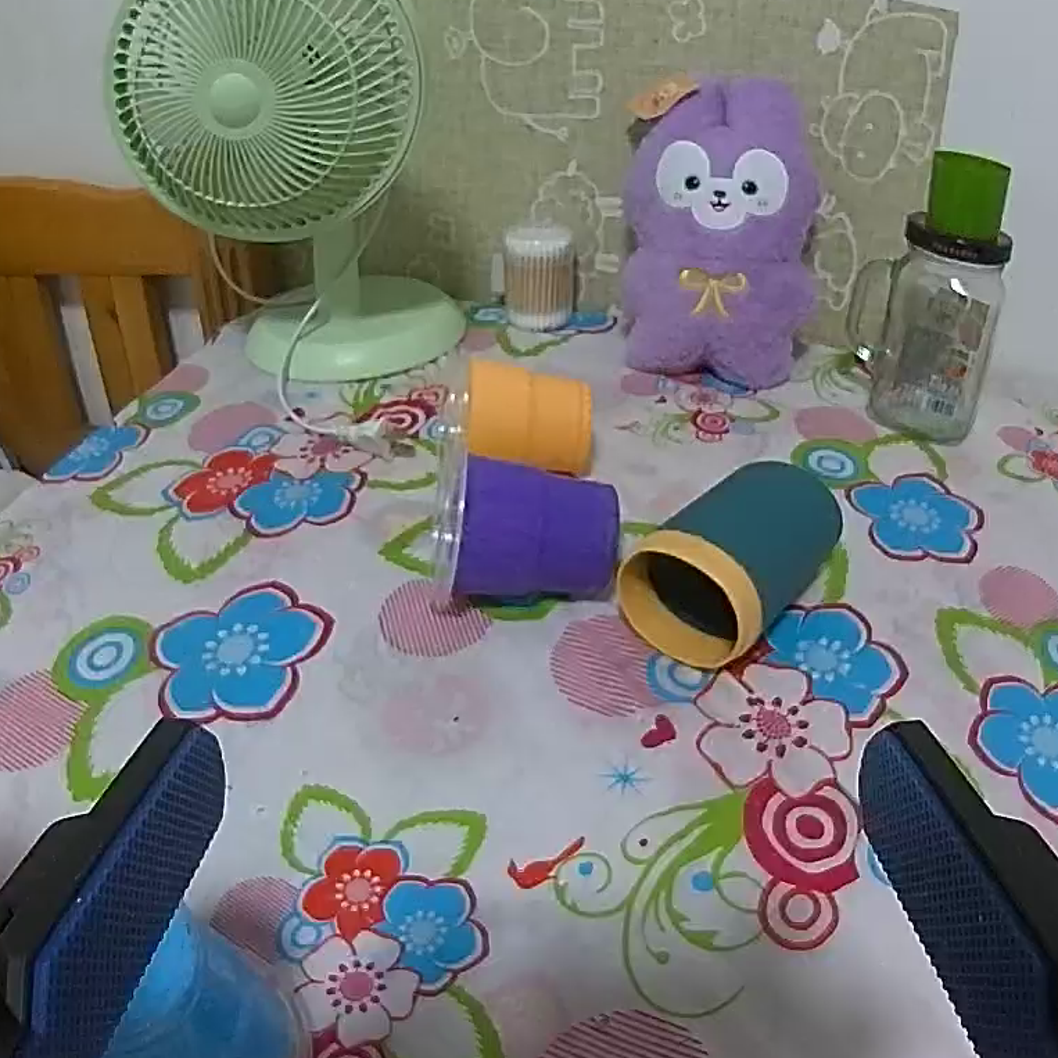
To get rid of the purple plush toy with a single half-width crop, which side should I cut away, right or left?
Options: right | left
right
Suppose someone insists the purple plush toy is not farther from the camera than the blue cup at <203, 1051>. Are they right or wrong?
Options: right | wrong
wrong
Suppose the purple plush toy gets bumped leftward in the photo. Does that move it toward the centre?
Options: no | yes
yes
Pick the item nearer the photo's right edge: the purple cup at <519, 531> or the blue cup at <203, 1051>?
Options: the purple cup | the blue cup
the purple cup
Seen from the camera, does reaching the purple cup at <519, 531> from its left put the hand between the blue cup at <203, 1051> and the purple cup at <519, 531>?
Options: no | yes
yes
